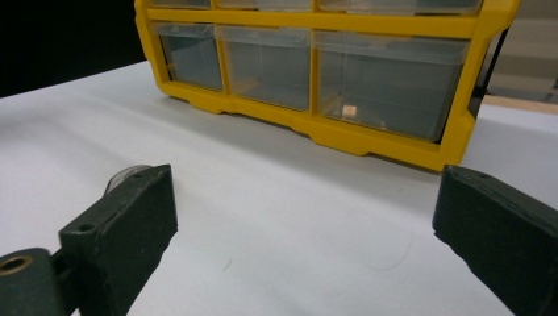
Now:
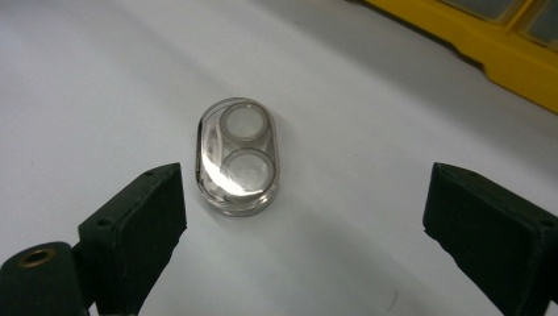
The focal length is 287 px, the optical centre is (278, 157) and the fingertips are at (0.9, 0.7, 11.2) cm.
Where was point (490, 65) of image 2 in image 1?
[312, 134]
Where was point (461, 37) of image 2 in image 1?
[291, 122]
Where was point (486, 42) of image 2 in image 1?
[303, 122]
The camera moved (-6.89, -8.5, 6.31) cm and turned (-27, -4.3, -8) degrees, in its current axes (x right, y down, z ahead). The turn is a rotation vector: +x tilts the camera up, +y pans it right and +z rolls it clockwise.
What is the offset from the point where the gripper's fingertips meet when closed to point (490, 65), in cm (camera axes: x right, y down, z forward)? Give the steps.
Same point in image 1: (312, 134)
Lens distortion: small
With the camera's turn undone = (312, 134) rotated by (27, 4.3, 8) degrees = (356, -12)
Parallax in x = 356 − 490 = -134 px
Pixels from centre = 356 − 278 = 78 px
Depth = (focal length × move right − pixels from centre × move ahead) ÷ parallax = (287 × (-6.89) − 78 × 6.31) ÷ (-134) = (-1977.43 − 492.18) ÷ (-134) = -2469.61 ÷ (-134) = 18.4 cm
Right of the camera = (x − centre x) × depth ÷ focal length = (490 − 278) × 18.4 ÷ 287 = 13.6 cm
Down from the camera = (y − centre y) × depth ÷ focal length = (65 − 157) × 18.4 ÷ 287 = -5.9 cm
Offset = (right, down, depth) − fingertips = (13.6, -5.9, 18.4) − (0.9, 0.7, 11.2) = (12.7, -6.6, 7.2) cm
Between the fingers? no
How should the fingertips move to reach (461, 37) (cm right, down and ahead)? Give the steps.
Same point in image 1: (291, 122)
Lens distortion: small
With the camera's turn undone = (291, 122) rotated by (27, 4.3, 8) degrees = (334, -32)
Parallax in x = 334 − 461 = -127 px
Pixels from centre = 334 − 278 = 56 px
Depth = (focal length × move right − pixels from centre × move ahead) ÷ parallax = (287 × (-6.89) − 56 × 6.31) ÷ (-127) = (-1977.43 − 353.36) ÷ (-127) = -2330.79 ÷ (-127) = 18.4 cm
Right of the camera = (x − centre x) × depth ÷ focal length = (461 − 278) × 18.4 ÷ 287 = 11.7 cm
Down from the camera = (y − centre y) × depth ÷ focal length = (37 − 157) × 18.4 ÷ 287 = -7.7 cm
Offset = (right, down, depth) − fingertips = (11.7, -7.7, 18.4) − (0.9, 0.7, 11.2) = (10.8, -8.4, 7.2) cm
Between the fingers? no
